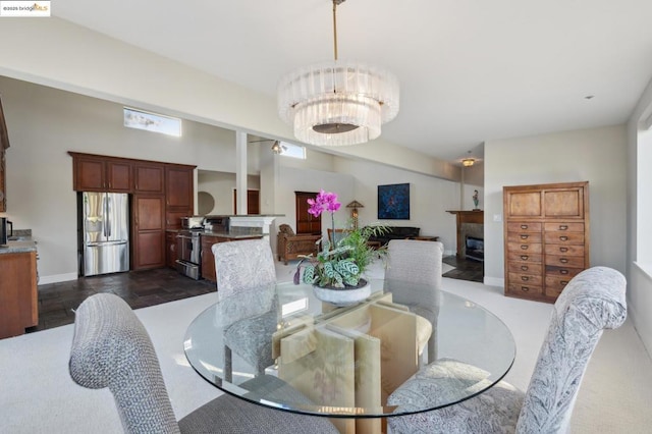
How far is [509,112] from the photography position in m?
3.54

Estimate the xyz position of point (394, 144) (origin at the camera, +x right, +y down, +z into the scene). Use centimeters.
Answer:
(119, -126, 515)

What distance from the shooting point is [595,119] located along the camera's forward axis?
377 cm

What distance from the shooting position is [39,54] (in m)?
1.84

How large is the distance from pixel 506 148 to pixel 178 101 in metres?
4.69

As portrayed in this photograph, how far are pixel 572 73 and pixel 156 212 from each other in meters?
6.87

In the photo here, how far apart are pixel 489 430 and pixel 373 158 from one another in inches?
157

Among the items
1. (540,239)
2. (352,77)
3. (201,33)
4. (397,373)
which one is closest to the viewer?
(397,373)

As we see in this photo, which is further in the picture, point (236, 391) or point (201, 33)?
point (201, 33)

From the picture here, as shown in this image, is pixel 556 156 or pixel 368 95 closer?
pixel 368 95

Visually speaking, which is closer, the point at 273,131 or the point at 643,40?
the point at 643,40

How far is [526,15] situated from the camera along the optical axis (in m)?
1.83

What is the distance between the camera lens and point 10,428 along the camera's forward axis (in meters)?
1.64

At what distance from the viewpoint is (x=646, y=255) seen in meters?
3.12

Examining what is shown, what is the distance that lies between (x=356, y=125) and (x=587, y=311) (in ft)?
5.14

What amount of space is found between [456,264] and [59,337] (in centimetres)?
688

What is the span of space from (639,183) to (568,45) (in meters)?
2.04

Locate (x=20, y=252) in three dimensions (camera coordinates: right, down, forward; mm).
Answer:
(-2936, 338, 2875)

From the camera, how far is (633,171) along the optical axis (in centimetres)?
338

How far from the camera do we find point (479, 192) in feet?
26.4

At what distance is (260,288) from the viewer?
2.32m

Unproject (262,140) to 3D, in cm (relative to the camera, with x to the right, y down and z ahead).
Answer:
(-175, -211, 820)

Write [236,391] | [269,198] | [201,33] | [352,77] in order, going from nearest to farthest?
[236,391] → [352,77] → [201,33] → [269,198]
